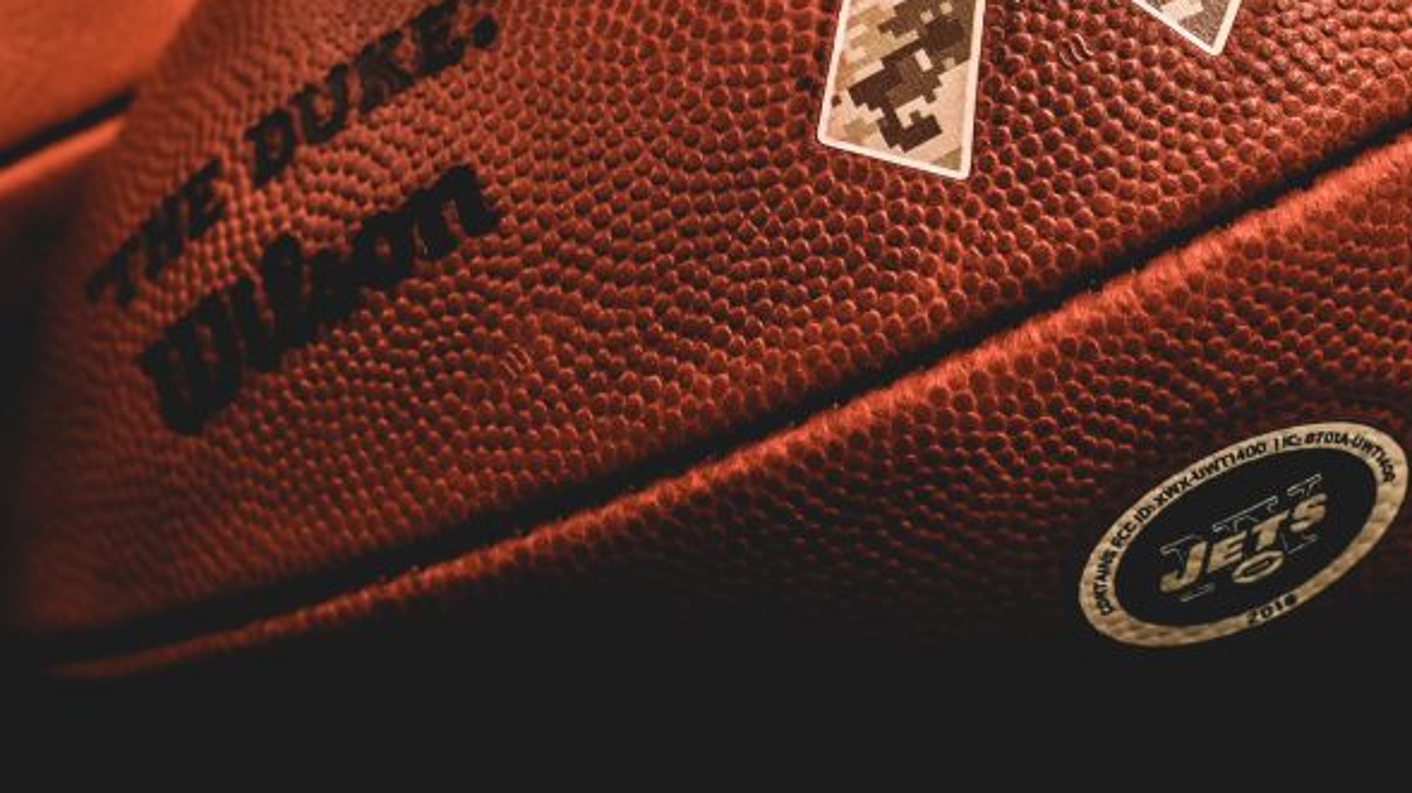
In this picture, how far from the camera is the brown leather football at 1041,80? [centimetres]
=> About 35.5 cm.
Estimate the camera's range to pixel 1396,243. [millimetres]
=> Somewhere near 359 mm.
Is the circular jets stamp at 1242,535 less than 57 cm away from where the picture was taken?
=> yes
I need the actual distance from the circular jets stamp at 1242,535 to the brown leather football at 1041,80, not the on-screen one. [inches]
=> That's roughly 2.5 in.
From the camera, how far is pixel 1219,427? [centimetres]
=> The camera is 35.6 cm from pixel 1219,427.
